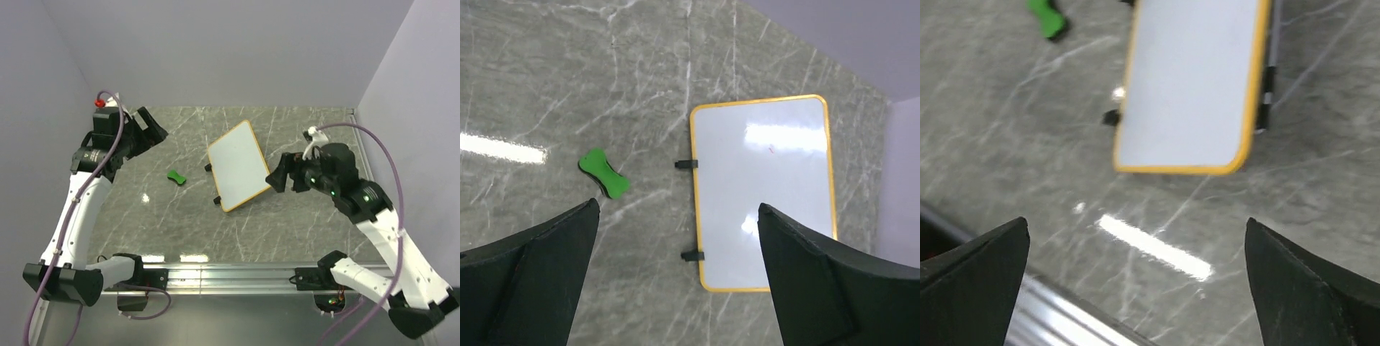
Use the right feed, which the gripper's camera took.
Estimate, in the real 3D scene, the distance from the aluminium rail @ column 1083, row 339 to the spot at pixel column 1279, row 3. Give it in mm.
Somewhere around 435 millimetres.
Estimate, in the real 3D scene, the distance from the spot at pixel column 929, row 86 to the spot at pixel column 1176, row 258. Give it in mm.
Somewhere around 484 millimetres.
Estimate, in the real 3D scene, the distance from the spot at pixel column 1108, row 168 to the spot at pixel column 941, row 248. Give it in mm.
Somewhere around 296 millimetres.
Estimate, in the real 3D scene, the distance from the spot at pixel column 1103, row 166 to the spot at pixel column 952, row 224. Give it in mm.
Somewhere around 266 millimetres.
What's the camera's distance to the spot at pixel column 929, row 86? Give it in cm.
It's roughly 61.1 centimetres from the lens.
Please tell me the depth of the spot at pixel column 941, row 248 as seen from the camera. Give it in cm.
That's 56.0 centimetres.
